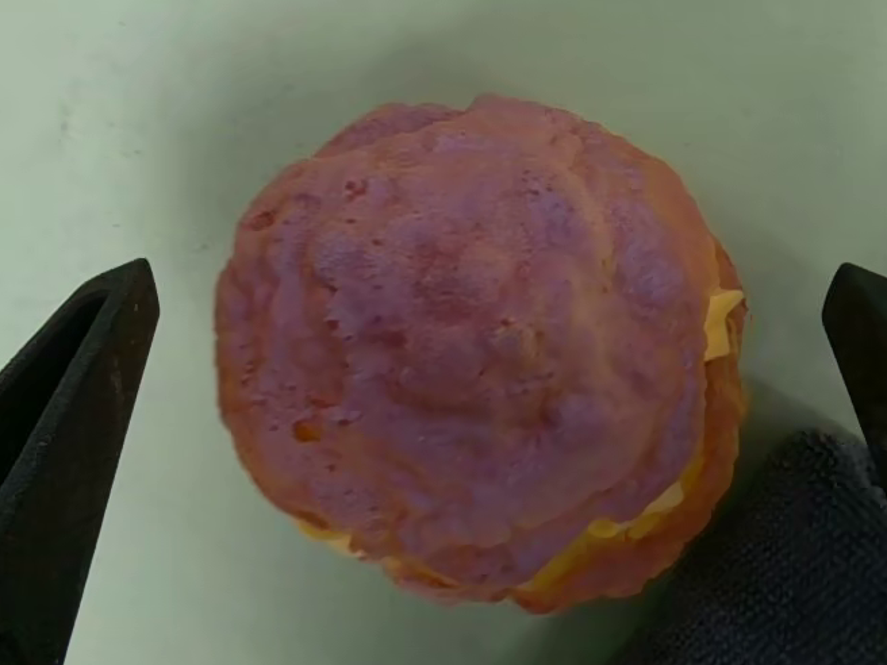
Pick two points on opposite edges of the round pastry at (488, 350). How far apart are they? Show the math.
True size ≈ 7.0 cm
Opposite edges: (214, 311), (743, 387)
Size in the image = √((743 − 214)² + (387 − 311)²) = 534 px
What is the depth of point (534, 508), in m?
0.100
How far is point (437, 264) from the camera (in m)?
0.096
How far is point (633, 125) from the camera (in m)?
0.143
